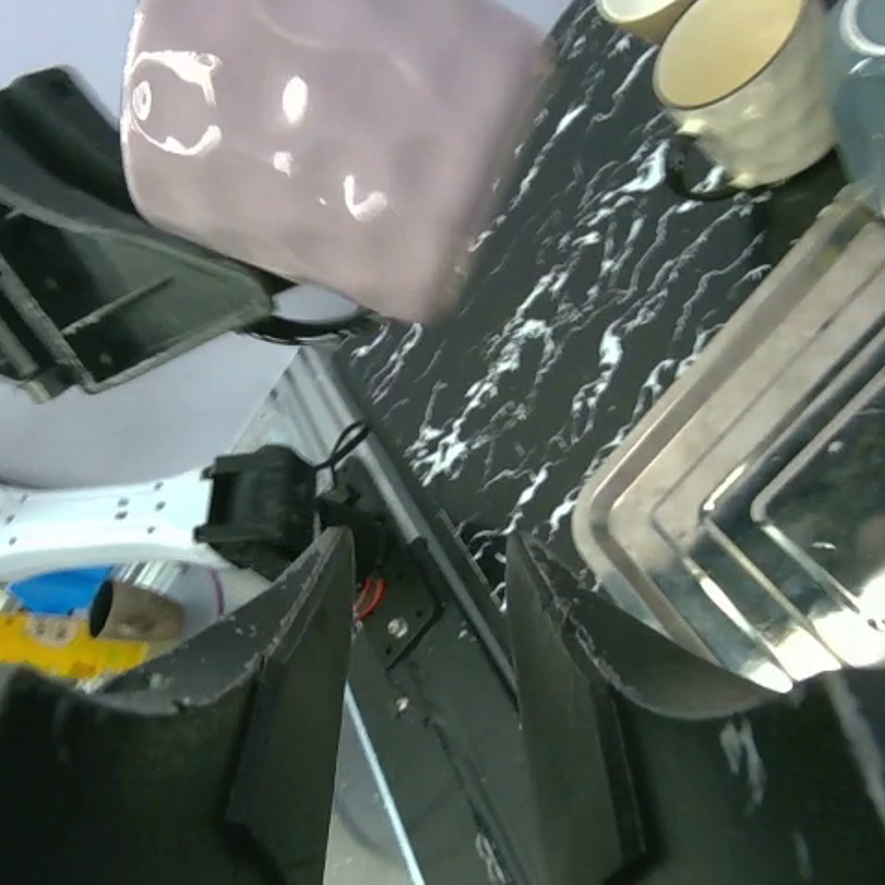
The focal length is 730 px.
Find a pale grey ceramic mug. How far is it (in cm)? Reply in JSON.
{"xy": [326, 141], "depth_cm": 15.9}
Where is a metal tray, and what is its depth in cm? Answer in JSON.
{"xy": [806, 514], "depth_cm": 36.1}
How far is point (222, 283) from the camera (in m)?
0.22
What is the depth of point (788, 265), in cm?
40.1
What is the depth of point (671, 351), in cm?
45.4
